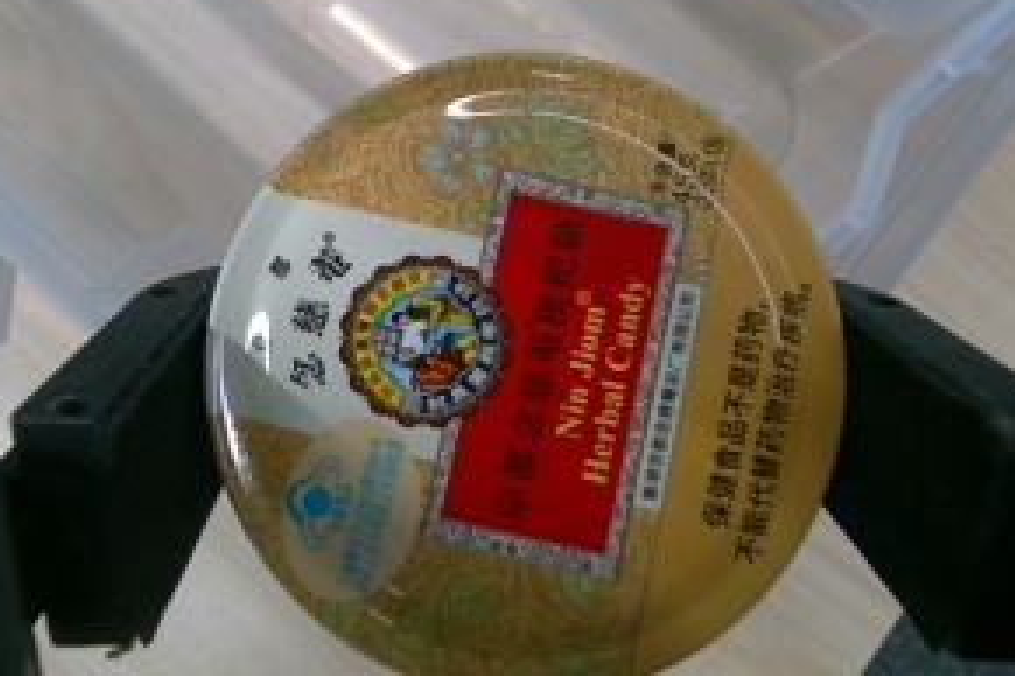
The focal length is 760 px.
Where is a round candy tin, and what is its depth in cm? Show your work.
Position in the image: (530, 366)
Edges: (211, 362), (841, 362)
Apparent size = 841 - 211 = 630 px
Physical size ~ 6.7 cm
Depth = focal length * physical size / apparent size = 760 * 6.7 / 630 = 8.1 cm
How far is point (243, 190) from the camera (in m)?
0.231
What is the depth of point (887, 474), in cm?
7.7
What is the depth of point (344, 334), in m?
0.080
